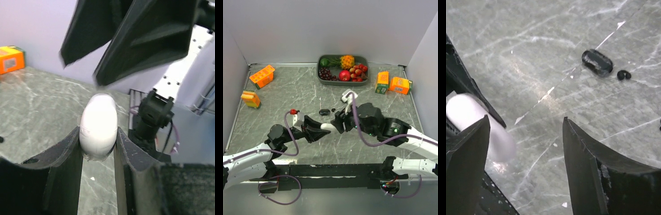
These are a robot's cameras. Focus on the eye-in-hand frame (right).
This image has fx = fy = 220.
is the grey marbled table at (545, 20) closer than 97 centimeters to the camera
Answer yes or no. yes
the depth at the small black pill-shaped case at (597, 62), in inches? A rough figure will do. 17 inches
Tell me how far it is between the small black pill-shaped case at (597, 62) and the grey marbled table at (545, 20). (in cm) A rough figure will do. 16 centimeters
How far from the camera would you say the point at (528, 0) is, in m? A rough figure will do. 0.50 meters
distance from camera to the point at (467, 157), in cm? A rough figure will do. 10 centimeters
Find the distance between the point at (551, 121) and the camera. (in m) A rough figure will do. 0.43 meters
